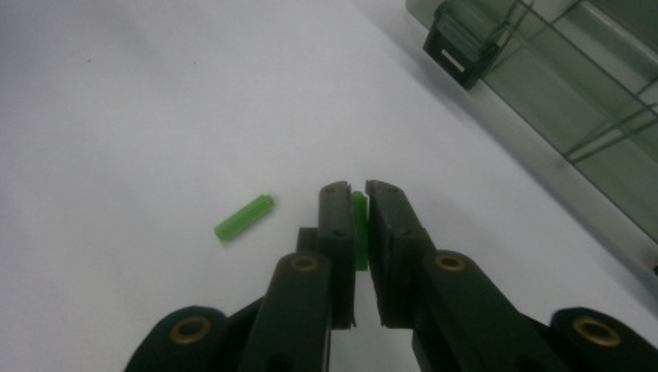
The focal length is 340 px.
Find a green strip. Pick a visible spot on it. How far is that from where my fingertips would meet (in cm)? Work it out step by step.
Where the fingertips would meet: at (355, 212), depth ≈ 11.2 cm
Green strip: at (242, 219), depth ≈ 13.2 cm
Ahead = object depth - fingertip depth = 13.2 - 11.2 = 2.0 cm
Right of the fingertips ≈ -4.2 cm
Down from the fingertips ≈ 0.4 cm
Total distance = sqrt(ahead^2 + right^2 + down^2) = sqrt(2.0^2 + (-4.2)^2 + 0.4^2) = 4.7 cm
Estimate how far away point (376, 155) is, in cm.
13.9
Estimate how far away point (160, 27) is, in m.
0.161
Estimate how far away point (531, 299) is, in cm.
12.2
